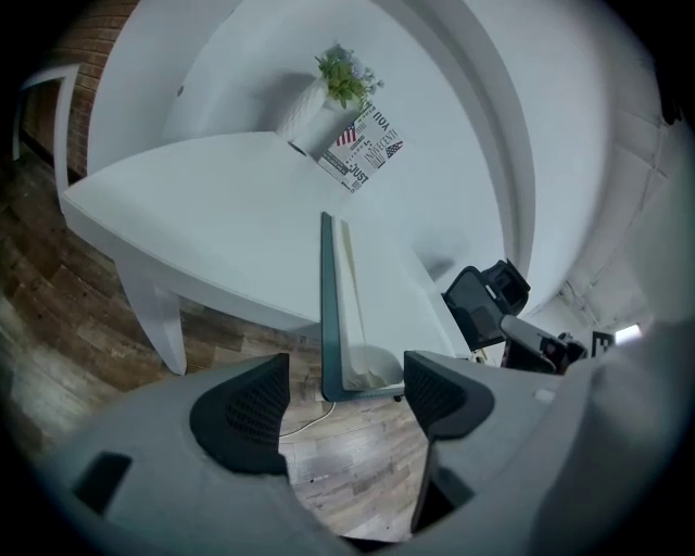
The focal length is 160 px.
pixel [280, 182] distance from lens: 18.7 centimeters
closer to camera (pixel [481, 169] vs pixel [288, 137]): pixel [288, 137]
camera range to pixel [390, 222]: 72.9 centimeters
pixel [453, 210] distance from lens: 72.0 centimeters
